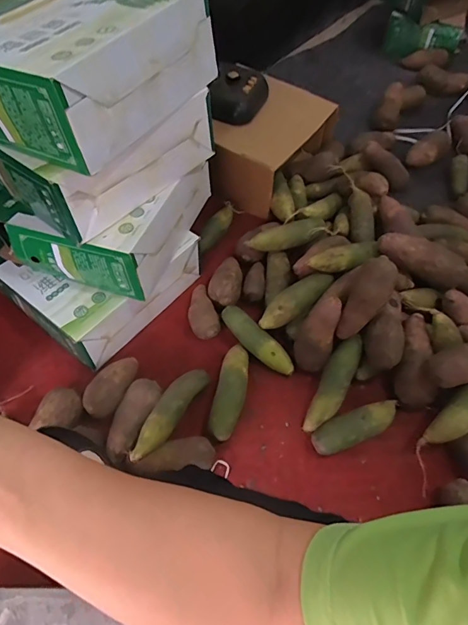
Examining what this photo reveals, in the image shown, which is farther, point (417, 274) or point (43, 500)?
point (417, 274)

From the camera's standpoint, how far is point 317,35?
5.348 ft

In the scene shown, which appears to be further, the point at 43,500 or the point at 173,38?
the point at 173,38

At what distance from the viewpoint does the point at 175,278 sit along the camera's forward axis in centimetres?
94.8

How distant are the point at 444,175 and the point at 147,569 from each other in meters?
1.354

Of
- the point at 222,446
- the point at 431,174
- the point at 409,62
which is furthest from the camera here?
the point at 409,62

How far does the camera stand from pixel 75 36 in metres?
0.575

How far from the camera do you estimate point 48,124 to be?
0.571 m

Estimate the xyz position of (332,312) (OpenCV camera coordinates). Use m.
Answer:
(0.197, 0.001, 0.826)

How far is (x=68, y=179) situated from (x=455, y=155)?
1.174 metres

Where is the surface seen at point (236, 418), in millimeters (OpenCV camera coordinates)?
(4, 208, 809)

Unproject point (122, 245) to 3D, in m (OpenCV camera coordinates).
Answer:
(-0.195, -0.117, 0.724)

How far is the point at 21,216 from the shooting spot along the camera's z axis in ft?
2.609

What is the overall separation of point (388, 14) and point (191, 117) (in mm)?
1255

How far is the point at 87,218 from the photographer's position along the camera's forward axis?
702mm

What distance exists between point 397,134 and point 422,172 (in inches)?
7.44

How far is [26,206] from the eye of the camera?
79.6 cm

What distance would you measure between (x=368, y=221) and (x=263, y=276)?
0.930 ft

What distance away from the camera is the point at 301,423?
840 mm

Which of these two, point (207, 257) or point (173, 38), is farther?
point (207, 257)

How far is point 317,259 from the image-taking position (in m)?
0.881

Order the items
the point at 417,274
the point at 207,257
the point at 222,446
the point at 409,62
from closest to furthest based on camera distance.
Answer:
the point at 222,446
the point at 417,274
the point at 207,257
the point at 409,62

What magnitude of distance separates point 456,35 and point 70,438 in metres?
1.893
